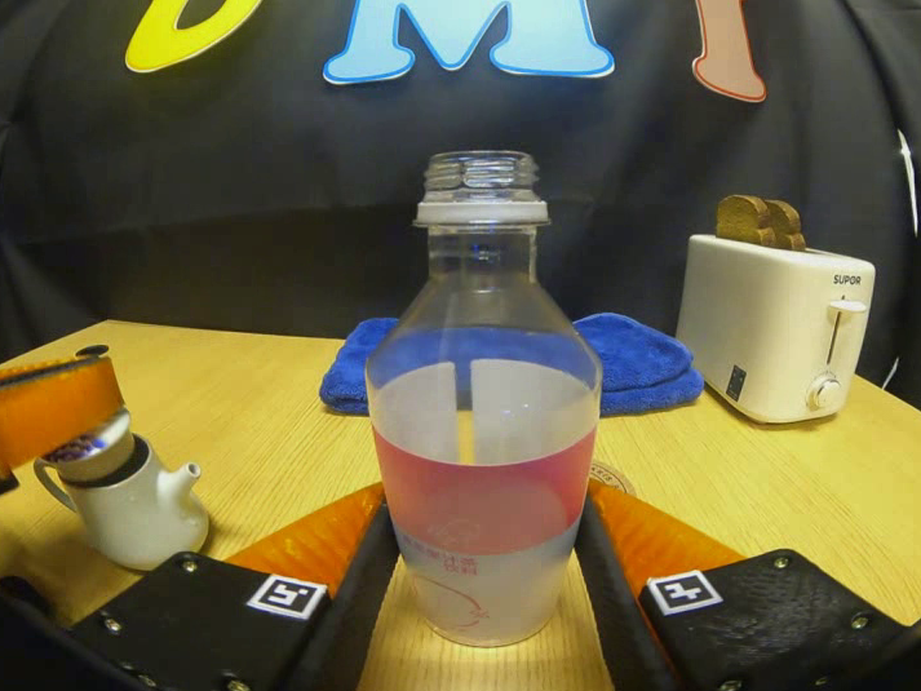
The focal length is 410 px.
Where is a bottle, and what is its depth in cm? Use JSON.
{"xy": [482, 370], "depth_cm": 8.0}
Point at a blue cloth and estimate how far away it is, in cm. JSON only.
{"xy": [649, 376], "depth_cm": 33.0}
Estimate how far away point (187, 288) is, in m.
0.483
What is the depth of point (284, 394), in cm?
34.9
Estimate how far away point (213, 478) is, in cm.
21.1
